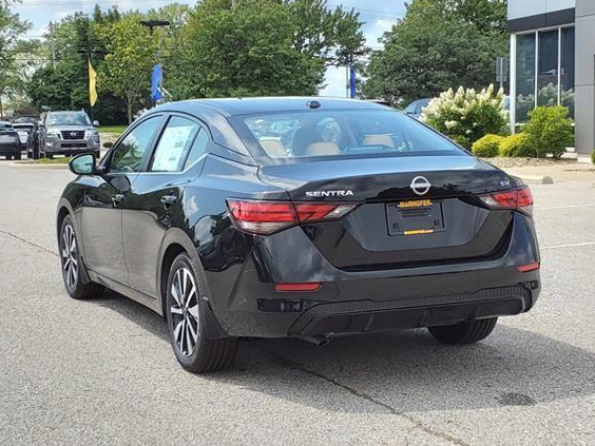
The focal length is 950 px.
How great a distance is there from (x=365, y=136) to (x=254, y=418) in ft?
6.51

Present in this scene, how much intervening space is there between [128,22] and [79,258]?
7142cm

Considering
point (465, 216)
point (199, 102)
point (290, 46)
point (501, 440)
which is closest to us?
point (501, 440)

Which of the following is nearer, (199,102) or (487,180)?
(487,180)

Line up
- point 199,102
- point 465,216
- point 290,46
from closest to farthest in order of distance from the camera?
point 465,216 → point 199,102 → point 290,46

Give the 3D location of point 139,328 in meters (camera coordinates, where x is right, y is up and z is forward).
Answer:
(-1.18, -0.79, 7.08)

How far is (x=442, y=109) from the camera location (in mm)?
25755

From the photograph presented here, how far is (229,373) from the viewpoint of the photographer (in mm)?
5678

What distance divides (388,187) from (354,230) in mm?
294

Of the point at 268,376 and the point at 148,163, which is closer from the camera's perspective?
the point at 268,376

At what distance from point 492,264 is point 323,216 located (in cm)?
101

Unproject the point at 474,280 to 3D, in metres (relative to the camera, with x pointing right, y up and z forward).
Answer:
(0.96, -0.31, 5.15)

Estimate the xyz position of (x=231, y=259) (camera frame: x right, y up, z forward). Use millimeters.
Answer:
(-355, -199, 5108)

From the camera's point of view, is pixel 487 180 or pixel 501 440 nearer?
pixel 501 440

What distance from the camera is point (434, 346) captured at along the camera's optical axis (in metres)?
6.21

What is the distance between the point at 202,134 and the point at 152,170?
2.31 ft

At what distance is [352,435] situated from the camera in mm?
4466

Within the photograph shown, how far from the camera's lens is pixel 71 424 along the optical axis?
15.8ft

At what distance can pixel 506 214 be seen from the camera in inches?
210

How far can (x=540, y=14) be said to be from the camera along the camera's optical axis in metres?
27.4

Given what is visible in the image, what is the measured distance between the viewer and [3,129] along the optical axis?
40698mm

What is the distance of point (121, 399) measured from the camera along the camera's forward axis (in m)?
5.23

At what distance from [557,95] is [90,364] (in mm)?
23401
